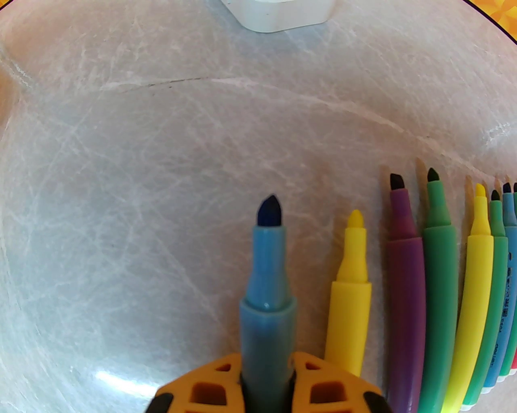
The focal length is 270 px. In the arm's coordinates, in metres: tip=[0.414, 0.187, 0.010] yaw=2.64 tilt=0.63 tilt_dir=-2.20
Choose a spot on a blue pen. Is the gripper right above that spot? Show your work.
Blue pen: pixel (266, 282)
Going straight down, the gripper lands at: (267, 356)
Error right in the image: about -0.004 m
Error up in the image: about 0.030 m
Image right, in the arm's axes = (cos(yaw), sin(yaw)) = (cos(2.64), sin(2.64)) = (-0.877, 0.481)
Image up, in the arm's axes = (-sin(yaw), cos(yaw)) = (-0.481, -0.877)
Move = error right * image right + error up * image up = -0.004 * (-0.877, 0.481) + 0.030 * (-0.481, -0.877) = (-0.011, -0.028) m
Goal = tip + move = (0.414, 0.187) + (-0.011, -0.028) = (0.403, 0.159) m
Distance to move = sqrt((-0.011)^2 + (-0.028)^2) = 0.030 m
Lined up (within 0.02 m)? 0.030 >= 0.02, so no
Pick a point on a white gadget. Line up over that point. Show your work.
White gadget: pixel (278, 16)
Going straight down, the gripper lands at: (267, 356)
Error right in the image: about 0.005 m
Error up in the image: about 0.144 m
Image right, in the arm's axes = (cos(yaw), sin(yaw)) = (cos(2.64), sin(2.64)) = (-0.877, 0.481)
Image up, in the arm's axes = (-sin(yaw), cos(yaw)) = (-0.481, -0.877)
Move = error right * image right + error up * image up = 0.005 * (-0.877, 0.481) + 0.144 * (-0.481, -0.877) = (-0.074, -0.124) m
Goal = tip + move = (0.414, 0.187) + (-0.074, -0.124) = (0.340, 0.063) m
Distance to move = sqrt((-0.074)^2 + (-0.124)^2) = 0.144 m
Lined up already (within 0.02 m)? 0.144 >= 0.02, so no
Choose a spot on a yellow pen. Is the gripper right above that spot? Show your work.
Yellow pen: pixel (349, 290)
Going straight down, the gripper lands at: (267, 356)
Error right in the image: about 0.028 m
Error up in the image: about 0.024 m
Image right, in the arm's axes = (cos(yaw), sin(yaw)) = (cos(2.64), sin(2.64)) = (-0.877, 0.481)
Image up, in the arm's axes = (-sin(yaw), cos(yaw)) = (-0.481, -0.877)
Move = error right * image right + error up * image up = 0.028 * (-0.877, 0.481) + 0.024 * (-0.481, -0.877) = (-0.036, -0.008) m
Goal = tip + move = (0.414, 0.187) + (-0.036, -0.008) = (0.378, 0.179) m
Distance to move = sqrt((-0.036)^2 + (-0.008)^2) = 0.037 m
Lined up (within 0.02 m)? 0.037 >= 0.02, so no
